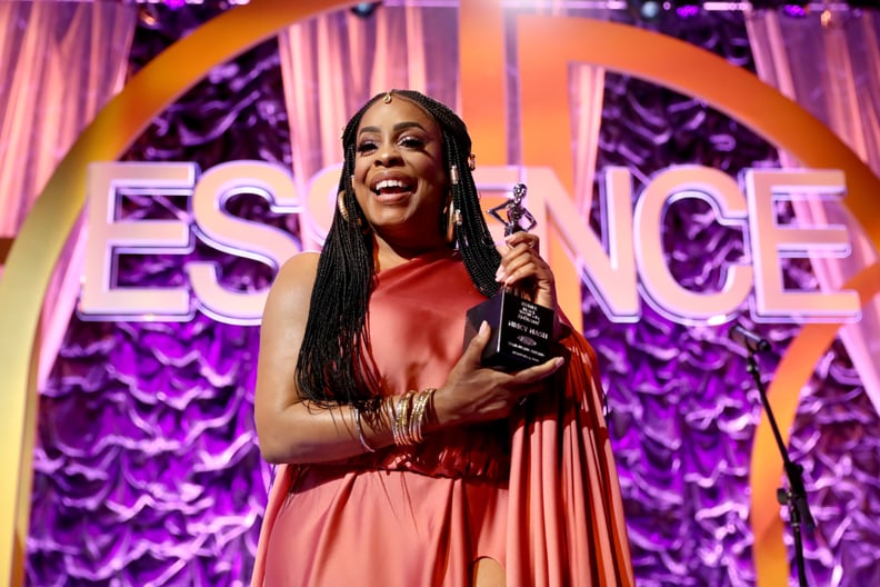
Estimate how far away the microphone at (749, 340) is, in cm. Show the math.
Edge pixels: (730, 328), (768, 350)
Physical span across the view ≈ 14.9 cm
Apparent span = √((768 - 730)² + (350 - 328)²) = 44 px
Focal length ≈ 960 px
Distance from the camera = focal length · physical span / apparent span = 960 · 14.9 / 44 = 325.1 cm
